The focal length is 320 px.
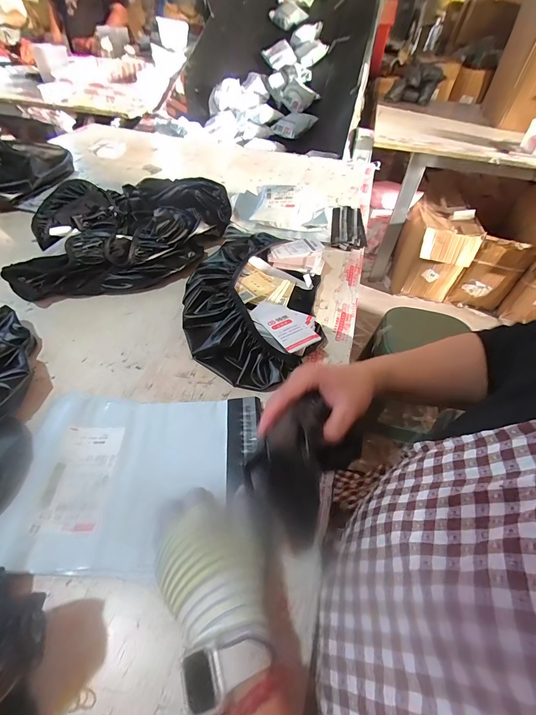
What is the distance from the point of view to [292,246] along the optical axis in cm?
67.6

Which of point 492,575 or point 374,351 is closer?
point 492,575

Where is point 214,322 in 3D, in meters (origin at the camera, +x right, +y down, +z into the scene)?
(-0.094, -0.062, 0.554)

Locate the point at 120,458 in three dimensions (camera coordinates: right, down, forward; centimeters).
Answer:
(-19.0, 13.0, 40.7)

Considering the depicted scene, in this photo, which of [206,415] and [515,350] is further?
[206,415]

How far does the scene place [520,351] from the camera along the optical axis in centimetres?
34.2

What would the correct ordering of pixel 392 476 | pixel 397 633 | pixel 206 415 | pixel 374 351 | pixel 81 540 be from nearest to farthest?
1. pixel 397 633
2. pixel 392 476
3. pixel 81 540
4. pixel 206 415
5. pixel 374 351

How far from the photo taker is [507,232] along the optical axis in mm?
1793

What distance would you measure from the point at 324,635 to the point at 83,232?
0.779 m

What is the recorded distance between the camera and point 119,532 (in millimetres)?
352

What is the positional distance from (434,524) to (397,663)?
85 mm

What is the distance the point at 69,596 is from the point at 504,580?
1.230 ft

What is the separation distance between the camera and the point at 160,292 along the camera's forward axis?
634 mm

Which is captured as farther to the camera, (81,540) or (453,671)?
(81,540)

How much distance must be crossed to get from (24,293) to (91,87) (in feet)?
5.448

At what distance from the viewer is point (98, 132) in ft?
3.927

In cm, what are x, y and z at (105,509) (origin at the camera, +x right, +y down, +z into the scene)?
(-18.8, 17.6, 36.6)

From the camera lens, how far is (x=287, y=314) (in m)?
0.544

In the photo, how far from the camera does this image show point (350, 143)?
4.758 ft

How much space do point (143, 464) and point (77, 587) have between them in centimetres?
13.3

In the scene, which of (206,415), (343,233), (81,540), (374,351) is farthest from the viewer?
(374,351)

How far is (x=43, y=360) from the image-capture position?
1.661 ft

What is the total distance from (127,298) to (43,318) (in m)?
0.146
